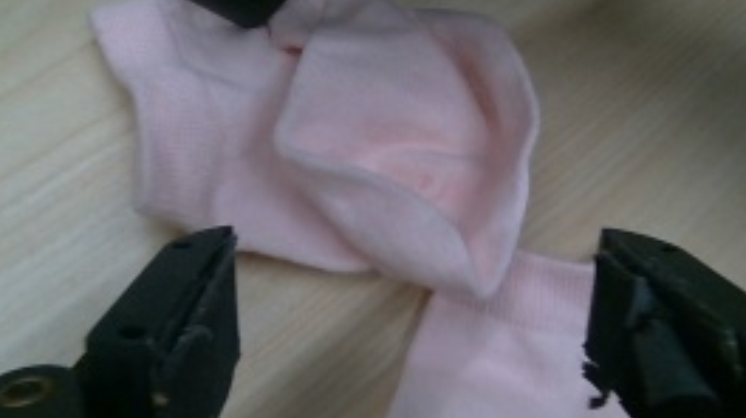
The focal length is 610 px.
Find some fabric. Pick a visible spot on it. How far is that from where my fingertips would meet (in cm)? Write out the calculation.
Where the fingertips would meet: at (417, 275), depth ≈ 11.2 cm
Fabric: at (337, 122), depth ≈ 15.6 cm
Forward = object depth - fingertip depth = 15.6 - 11.2 = 4.4 cm
Right of the fingertips ≈ -1.6 cm
Down from the fingertips ≈ -3.6 cm
Total distance = √(forward² + right² + down²) = √(4.4² + (-1.6)² + (-3.6)²) = 5.9 cm
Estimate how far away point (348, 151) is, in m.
0.156
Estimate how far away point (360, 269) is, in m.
0.149
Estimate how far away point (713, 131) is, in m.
0.194
